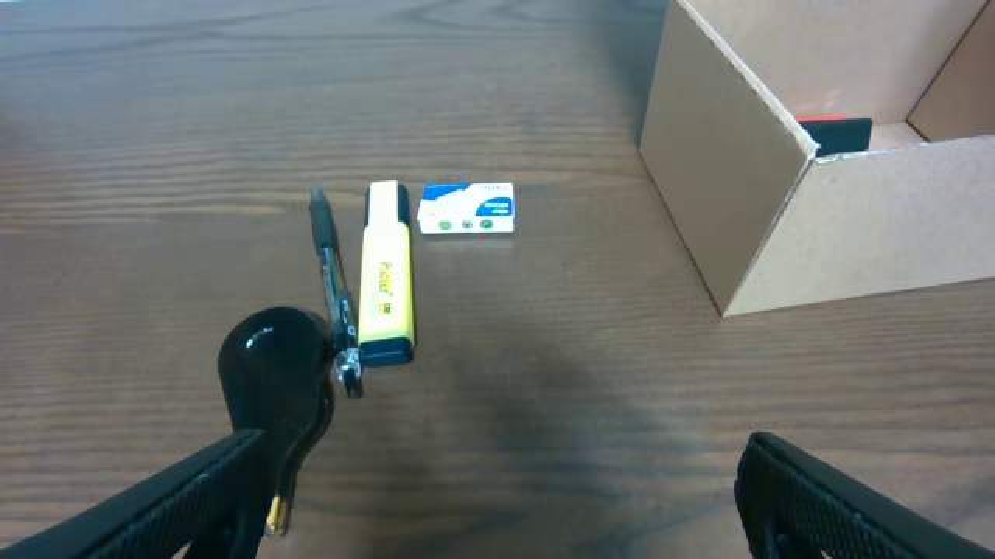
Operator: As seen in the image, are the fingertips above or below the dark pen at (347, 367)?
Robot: Below.
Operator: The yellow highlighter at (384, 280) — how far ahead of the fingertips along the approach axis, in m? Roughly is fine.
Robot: 0.15
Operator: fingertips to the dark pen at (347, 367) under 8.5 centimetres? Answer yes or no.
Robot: No.
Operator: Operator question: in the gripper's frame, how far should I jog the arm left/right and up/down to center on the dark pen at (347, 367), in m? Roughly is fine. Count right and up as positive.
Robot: (-0.07, -0.06)
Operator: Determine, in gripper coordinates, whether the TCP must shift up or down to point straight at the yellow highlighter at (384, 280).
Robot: down
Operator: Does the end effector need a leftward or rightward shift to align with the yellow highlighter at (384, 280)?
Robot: left
